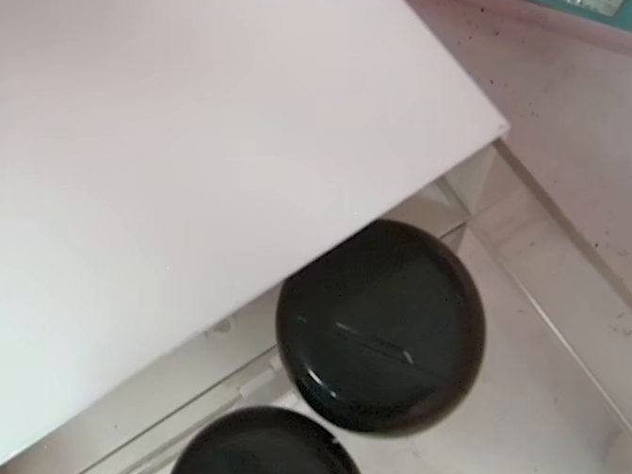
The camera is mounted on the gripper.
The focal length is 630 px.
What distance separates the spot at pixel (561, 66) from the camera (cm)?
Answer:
It's roughly 30.1 centimetres from the lens.
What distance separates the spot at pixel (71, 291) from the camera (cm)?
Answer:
It's roughly 13.9 centimetres from the lens.
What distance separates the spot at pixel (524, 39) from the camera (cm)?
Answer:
It's roughly 30.6 centimetres from the lens.
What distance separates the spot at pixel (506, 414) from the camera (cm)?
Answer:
It's roughly 26.1 centimetres from the lens.
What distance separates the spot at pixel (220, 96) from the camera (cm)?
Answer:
It's roughly 14.9 centimetres from the lens.
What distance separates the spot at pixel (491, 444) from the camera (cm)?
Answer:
It's roughly 25.8 centimetres from the lens.
